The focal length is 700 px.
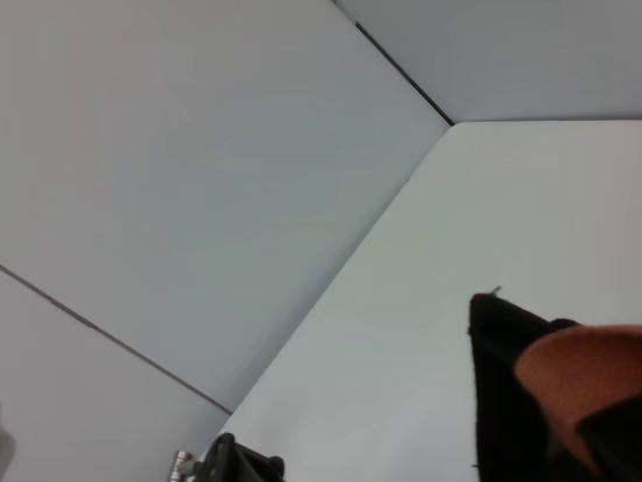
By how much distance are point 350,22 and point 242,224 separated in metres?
0.24

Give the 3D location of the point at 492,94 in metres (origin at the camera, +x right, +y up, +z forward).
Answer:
(0.167, 0.142, 0.680)

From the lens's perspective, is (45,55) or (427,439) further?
(45,55)

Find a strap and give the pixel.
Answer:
(615, 366)

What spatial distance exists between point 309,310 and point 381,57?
0.950 ft

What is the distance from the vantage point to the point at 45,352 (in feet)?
2.27

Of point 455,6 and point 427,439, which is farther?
point 455,6

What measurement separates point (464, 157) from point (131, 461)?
0.47 m

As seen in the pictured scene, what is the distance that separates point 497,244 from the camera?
0.58m

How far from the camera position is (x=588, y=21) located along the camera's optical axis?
50.5 cm

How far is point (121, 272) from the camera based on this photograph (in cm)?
70.6

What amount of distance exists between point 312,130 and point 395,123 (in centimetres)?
9.8

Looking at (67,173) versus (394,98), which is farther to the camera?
(394,98)

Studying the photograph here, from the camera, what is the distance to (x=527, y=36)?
1.864ft

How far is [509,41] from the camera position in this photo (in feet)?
1.94

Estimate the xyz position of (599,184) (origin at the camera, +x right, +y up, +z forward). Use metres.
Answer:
(0.214, 0.044, 0.536)

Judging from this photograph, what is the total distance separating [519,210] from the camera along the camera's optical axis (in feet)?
1.94

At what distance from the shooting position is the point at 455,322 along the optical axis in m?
0.56
